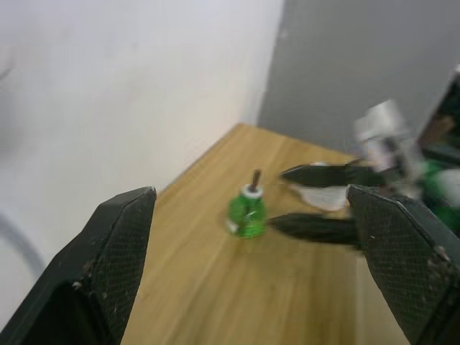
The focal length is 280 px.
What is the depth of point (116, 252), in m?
0.069
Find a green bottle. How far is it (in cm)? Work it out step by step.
Pixel: (246, 208)
Edges: (229, 204), (264, 204)
Size in pixels = 264 − 229 = 35 px
Physical size ≈ 3.8 cm
Distance = focal length × physical size ÷ size in pixels = 280 × 3.8 ÷ 35 = 30.4 cm
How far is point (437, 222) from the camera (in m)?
0.070
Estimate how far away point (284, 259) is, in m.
0.287
